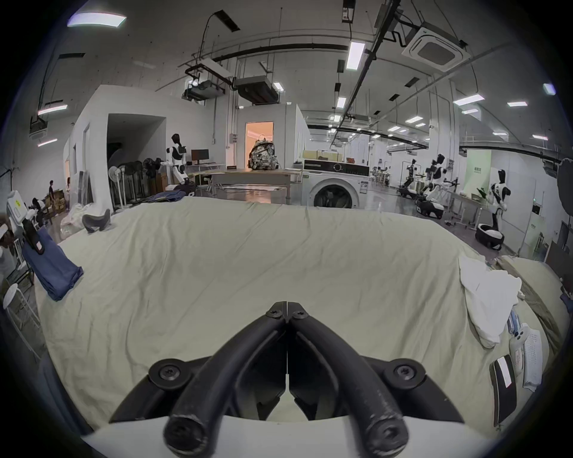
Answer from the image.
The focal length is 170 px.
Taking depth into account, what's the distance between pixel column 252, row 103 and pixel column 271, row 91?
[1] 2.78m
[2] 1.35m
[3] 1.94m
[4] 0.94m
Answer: [4]
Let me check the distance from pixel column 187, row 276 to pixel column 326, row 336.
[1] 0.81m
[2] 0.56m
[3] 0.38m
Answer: [3]
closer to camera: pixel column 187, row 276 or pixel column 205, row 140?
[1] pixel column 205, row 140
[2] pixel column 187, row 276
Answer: [2]
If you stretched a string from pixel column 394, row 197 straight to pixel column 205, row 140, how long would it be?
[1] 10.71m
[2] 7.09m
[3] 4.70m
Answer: [2]
